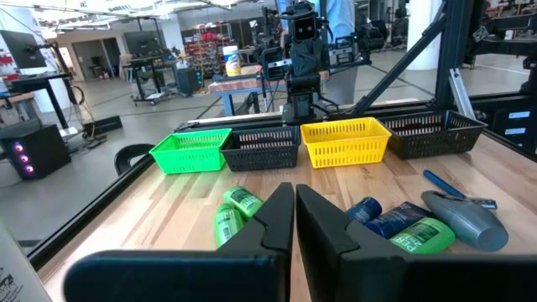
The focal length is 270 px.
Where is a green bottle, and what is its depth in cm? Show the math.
Location: (228, 221)
Endpoints: (214, 231), (237, 211)
Size in pixels = √((237 - 214)² + (231 - 211)²) = 30 px
True size ≈ 4.3 cm
Depth = focal length × true size / size in pixels = 270 × 4.3 / 30 = 38.7 cm
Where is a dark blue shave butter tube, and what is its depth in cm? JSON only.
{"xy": [405, 215], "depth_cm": 34.2}
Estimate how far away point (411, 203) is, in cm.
38.4
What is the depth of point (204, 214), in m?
0.429
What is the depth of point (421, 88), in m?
3.777
